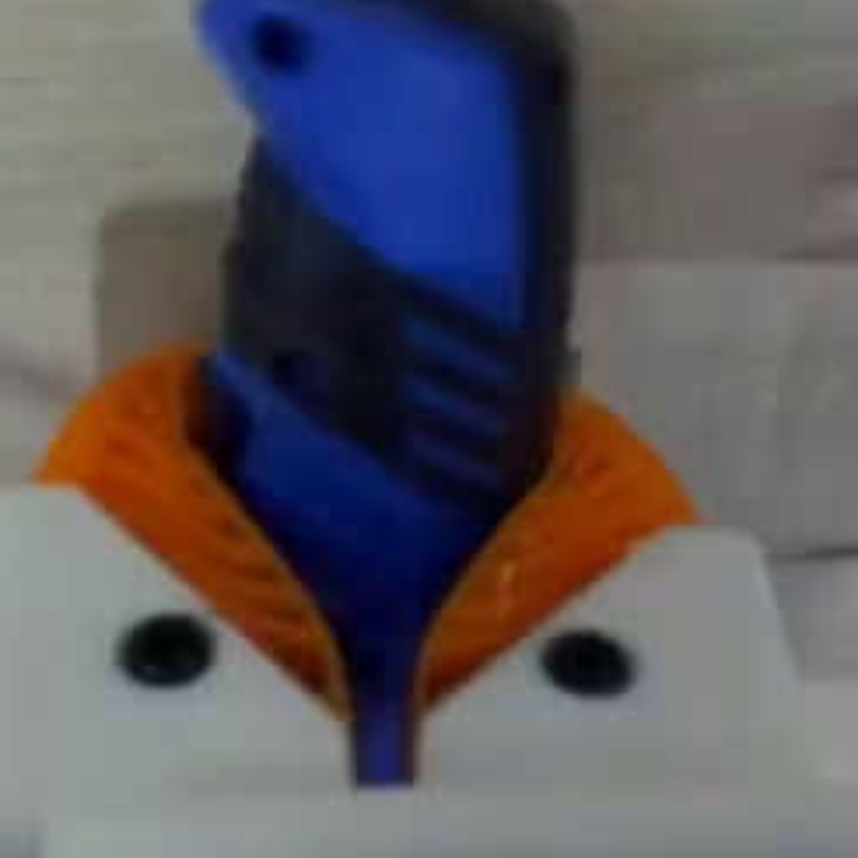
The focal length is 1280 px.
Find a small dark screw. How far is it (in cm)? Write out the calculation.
Pixel: (169, 642)
Opposite edges: (120, 651), (211, 651)
Span in the image = 211 - 120 = 91 px
True span ~ 1.1 cm
Distance = focal length * true span / span in the image = 1280 * 1.1 / 91 = 15.5 cm
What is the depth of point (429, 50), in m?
0.16
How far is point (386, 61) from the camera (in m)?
0.16
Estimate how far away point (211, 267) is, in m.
0.19
